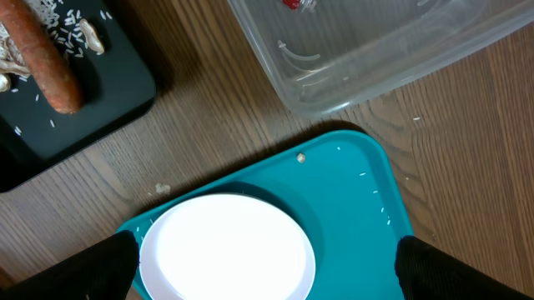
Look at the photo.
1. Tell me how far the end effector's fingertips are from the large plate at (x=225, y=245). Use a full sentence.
Distance from the claw tips to the large plate at (x=225, y=245) is estimated at 21.7 cm.
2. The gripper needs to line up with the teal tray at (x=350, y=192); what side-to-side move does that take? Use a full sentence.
The left/right gap between the gripper fingers and the teal tray at (x=350, y=192) measures 8.7 cm right.
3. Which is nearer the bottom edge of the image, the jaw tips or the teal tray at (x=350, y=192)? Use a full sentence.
The jaw tips are closer to the bottom edge than the teal tray at (x=350, y=192).
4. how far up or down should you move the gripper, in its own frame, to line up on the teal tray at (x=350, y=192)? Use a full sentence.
The gripper's vertical error to the teal tray at (x=350, y=192), expressed in its own frame, is 9.2 cm down.
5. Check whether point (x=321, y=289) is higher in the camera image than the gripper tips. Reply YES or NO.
NO.
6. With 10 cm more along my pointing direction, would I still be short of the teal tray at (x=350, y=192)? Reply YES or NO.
YES.
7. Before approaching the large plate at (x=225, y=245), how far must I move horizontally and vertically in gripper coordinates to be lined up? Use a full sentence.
To center the large plate at (x=225, y=245) on the tool axis, the gripper moves 4.7 cm left and 15.0 cm down.
